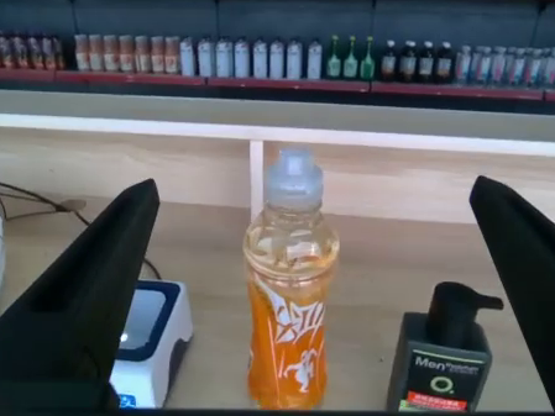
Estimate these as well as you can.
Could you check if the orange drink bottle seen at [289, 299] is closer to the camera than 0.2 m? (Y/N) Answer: N
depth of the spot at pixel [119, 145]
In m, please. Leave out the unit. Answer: 0.67
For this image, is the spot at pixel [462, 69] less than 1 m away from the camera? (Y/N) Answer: N
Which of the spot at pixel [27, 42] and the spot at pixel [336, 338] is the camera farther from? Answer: spot at pixel [27, 42]
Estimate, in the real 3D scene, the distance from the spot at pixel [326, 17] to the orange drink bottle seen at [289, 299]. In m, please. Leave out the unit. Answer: 2.02
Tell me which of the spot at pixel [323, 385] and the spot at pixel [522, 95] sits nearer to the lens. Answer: spot at pixel [323, 385]
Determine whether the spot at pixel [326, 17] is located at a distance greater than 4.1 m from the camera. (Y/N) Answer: N
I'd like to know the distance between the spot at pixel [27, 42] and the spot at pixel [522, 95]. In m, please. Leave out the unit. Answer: 2.38
